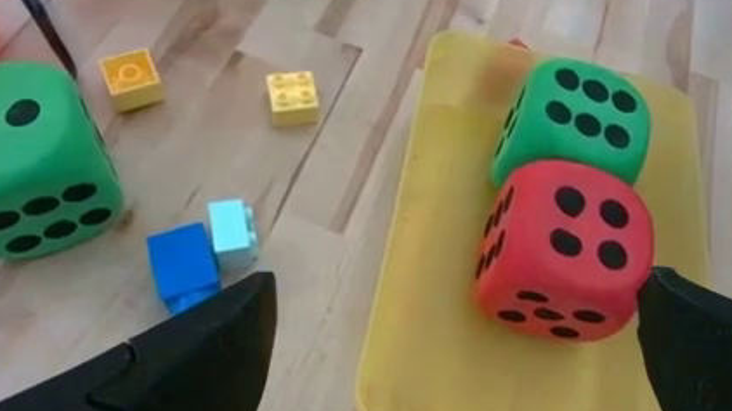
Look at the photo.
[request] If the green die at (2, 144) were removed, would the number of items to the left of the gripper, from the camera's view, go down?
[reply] yes
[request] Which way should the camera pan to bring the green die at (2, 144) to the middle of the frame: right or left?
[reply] left
